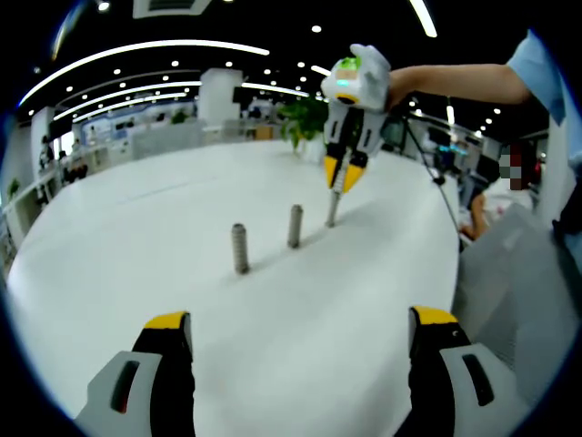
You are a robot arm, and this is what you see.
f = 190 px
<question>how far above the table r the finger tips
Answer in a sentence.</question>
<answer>The tips are 0.047 metres up.</answer>
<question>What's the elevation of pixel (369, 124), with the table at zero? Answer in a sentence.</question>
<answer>Its height is 0.167 metres.</answer>
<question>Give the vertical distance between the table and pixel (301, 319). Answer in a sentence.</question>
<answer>It's 0.000 metres up.</answer>
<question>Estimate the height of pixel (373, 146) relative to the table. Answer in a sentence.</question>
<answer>Its height is 0.138 metres.</answer>
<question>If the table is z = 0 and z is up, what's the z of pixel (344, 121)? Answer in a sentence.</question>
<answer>Its height is 0.164 metres.</answer>
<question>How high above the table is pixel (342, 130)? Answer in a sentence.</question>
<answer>It's 0.150 metres up.</answer>
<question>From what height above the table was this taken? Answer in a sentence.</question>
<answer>It's 0.155 metres up.</answer>
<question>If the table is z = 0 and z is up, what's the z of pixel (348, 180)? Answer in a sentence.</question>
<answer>It's 0.083 metres up.</answer>
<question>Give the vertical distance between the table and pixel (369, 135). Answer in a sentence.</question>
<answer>It's 0.152 metres up.</answer>
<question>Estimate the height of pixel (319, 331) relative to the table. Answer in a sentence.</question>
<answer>Its height is 0.000 metres.</answer>
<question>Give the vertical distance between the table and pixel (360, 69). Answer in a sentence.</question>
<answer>It's 0.225 metres up.</answer>
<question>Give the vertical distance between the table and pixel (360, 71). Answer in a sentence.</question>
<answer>Its height is 0.222 metres.</answer>
